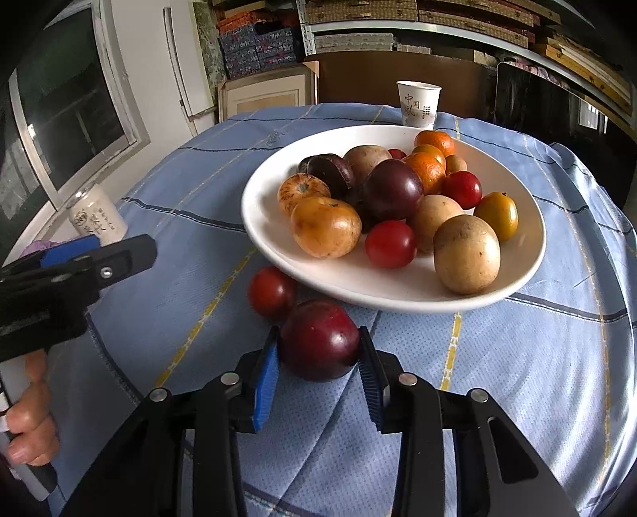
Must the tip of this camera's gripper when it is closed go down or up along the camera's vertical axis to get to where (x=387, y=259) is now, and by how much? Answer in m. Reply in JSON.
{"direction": "up", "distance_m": 0.044}

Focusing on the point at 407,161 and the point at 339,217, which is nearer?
the point at 339,217

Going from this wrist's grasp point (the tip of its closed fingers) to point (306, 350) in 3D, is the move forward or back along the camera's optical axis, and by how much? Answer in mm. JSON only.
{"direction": "back", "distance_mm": 28}

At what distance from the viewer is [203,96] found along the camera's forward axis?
109.7 centimetres

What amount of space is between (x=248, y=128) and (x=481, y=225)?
0.48 meters

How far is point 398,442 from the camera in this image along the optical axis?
3.80 inches

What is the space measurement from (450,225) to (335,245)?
2.66 inches

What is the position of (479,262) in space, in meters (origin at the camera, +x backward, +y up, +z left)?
(-0.108, 0.005, -0.083)

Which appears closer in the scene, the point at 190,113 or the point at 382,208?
the point at 382,208

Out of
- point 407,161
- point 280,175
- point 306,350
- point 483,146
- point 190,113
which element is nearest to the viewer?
point 306,350

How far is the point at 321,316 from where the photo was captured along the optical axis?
10.6 cm

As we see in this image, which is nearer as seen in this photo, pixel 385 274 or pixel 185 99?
pixel 385 274

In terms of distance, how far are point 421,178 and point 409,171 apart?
0.04m

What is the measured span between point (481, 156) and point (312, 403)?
279 millimetres

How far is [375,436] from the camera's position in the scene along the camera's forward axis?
0.10 metres

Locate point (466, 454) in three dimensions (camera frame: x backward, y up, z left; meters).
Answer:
(-0.049, -0.056, -0.045)

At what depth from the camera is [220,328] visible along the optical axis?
15.1cm

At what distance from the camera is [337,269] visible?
0.511 ft

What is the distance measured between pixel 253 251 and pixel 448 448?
0.19m

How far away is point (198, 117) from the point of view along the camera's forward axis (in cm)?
114.3

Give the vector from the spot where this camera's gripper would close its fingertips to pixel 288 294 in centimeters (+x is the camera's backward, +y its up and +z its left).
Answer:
(-0.6, 2.3, 1.9)

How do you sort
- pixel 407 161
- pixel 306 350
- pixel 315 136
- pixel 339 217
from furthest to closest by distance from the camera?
pixel 315 136 > pixel 407 161 > pixel 339 217 > pixel 306 350

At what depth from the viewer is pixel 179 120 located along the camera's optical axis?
3.426 feet

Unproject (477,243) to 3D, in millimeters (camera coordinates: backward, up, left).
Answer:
(-108, 14, -82)

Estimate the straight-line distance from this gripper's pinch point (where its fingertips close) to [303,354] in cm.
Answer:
2.9

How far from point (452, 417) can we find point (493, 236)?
9.7cm

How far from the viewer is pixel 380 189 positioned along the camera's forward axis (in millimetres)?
138
